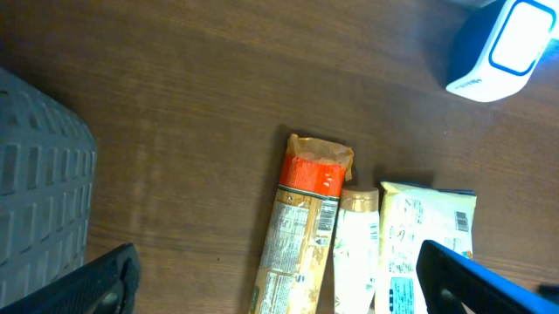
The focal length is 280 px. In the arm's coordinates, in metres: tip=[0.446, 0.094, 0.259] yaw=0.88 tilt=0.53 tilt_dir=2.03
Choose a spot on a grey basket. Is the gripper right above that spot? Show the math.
Grey basket: at (47, 142)
Where the gripper would land: (230, 188)
Error right in the image ≈ -0.129 m
Error up in the image ≈ 0.045 m
Image right, in the arm's axes = (cos(yaw), sin(yaw)) = (cos(0.88), sin(0.88)) = (0.637, 0.771)
Image up, in the arm's axes = (-sin(yaw), cos(yaw)) = (-0.771, 0.637)
Move = error right × image right + error up × image up = -0.129 × (0.637, 0.771) + 0.045 × (-0.771, 0.637) = (-0.117, -0.071) m
Target = tip + move = (0.446, 0.094) + (-0.117, -0.071) = (0.329, 0.023) m
Length of the move = √((-0.117)² + (-0.071)²) = 0.137 m
Lined up (within 0.02 m)? 0.137 ≥ 0.02, so no
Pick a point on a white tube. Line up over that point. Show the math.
White tube: at (355, 241)
Where the gripper would land: (230, 188)
Error right in the image ≈ 0.159 m
Error up in the image ≈ -0.067 m
Image right, in the arm's axes = (cos(yaw), sin(yaw)) = (cos(0.88), sin(0.88)) = (0.637, 0.771)
Image up, in the arm's axes = (-sin(yaw), cos(yaw)) = (-0.771, 0.637)
Move = error right × image right + error up × image up = 0.159 × (0.637, 0.771) + (-0.067) × (-0.771, 0.637) = (0.153, 0.080) m
Target = tip + move = (0.446, 0.094) + (0.153, 0.080) = (0.599, 0.174) m
Length of the move = √(0.153² + 0.080²) = 0.173 m
Lined up before moving (within 0.02 m)? 0.173 ≥ 0.02, so no
